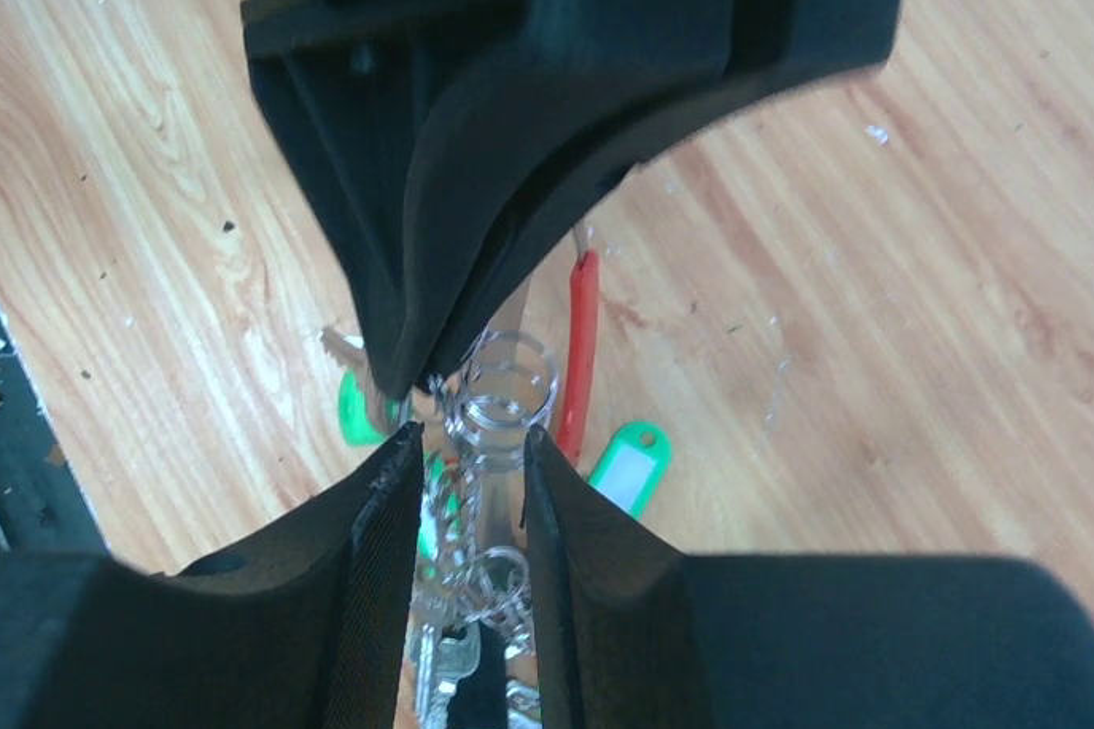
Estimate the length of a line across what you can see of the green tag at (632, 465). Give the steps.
Actual size: about 2.3 cm
Edge pixels: (606, 450), (659, 480)
Size in the image = sqrt((659 - 606)^2 + (480 - 450)^2) = 61 px
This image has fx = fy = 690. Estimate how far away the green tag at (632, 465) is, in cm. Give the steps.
Depth = focal length * actual size / size in the image = 690 * 2.3 / 61 = 26.0 cm
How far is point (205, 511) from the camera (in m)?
0.238
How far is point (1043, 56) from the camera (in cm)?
32.7
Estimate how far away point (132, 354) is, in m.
0.247
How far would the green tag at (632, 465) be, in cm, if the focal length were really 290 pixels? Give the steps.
Depth = focal length * actual size / size in the image = 290 * 2.3 / 61 = 10.9 cm
